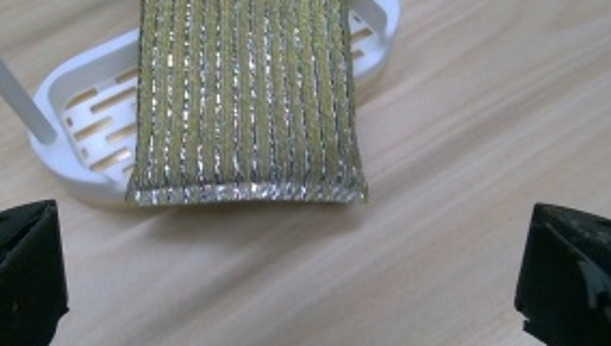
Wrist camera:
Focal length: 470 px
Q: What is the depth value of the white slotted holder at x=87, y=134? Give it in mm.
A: 188 millimetres.
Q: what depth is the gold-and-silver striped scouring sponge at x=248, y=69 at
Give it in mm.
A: 183 millimetres.
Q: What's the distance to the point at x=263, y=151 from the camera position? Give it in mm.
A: 171 millimetres.
